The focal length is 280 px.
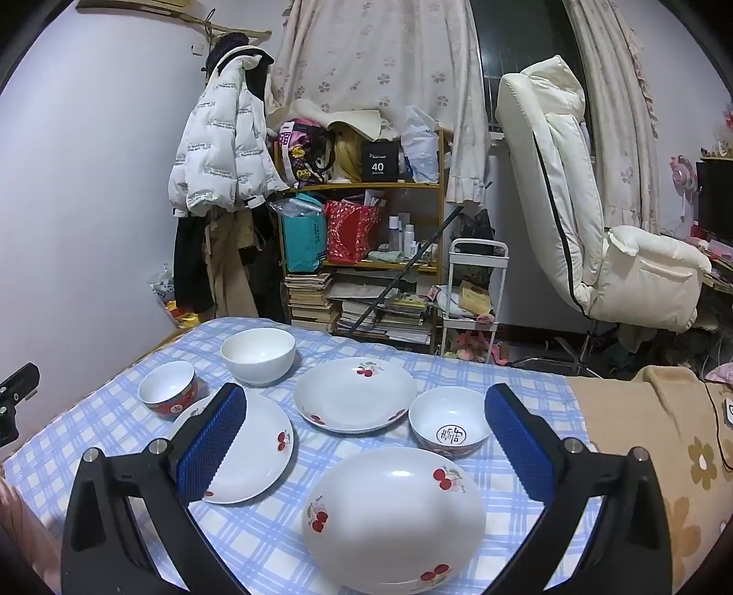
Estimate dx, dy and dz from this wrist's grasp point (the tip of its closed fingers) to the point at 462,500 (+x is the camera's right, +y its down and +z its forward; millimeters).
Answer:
(108, 183, 118)

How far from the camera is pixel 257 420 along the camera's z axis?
0.365 metres

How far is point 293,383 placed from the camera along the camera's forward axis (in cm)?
45.1

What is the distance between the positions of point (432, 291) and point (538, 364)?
1.932ft

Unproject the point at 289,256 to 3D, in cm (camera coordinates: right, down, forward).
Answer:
(-31.8, -20.2, 115.1)

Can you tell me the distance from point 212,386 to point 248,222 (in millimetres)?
927

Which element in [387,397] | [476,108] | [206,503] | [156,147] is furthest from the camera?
[156,147]

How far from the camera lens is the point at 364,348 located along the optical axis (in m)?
0.566

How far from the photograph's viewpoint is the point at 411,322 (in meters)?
1.206

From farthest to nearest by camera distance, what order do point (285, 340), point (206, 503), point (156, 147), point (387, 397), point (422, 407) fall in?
point (156, 147) → point (285, 340) → point (387, 397) → point (422, 407) → point (206, 503)

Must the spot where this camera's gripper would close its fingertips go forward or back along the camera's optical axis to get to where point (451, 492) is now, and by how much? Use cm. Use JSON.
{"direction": "forward", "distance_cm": 13.0}

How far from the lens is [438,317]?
1163 millimetres

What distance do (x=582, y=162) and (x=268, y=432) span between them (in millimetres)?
833

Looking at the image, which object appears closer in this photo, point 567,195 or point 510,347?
point 567,195

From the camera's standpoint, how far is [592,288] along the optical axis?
1.892 ft

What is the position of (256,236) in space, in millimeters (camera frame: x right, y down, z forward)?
(-505, -314, 1223)

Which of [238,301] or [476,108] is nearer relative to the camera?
[476,108]

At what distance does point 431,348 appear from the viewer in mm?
1183

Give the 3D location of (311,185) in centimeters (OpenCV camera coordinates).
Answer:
(-22.3, -48.8, 108.1)

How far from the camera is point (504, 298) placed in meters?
1.297

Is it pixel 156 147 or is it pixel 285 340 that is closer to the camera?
pixel 285 340

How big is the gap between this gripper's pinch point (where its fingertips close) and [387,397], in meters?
0.319

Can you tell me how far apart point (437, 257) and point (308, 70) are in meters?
1.160

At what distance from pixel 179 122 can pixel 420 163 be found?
1.258m

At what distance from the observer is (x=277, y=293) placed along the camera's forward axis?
129.5 cm

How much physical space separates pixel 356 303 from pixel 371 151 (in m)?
0.634

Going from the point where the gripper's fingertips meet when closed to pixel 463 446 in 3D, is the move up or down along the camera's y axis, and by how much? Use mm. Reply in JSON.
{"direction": "down", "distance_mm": 126}
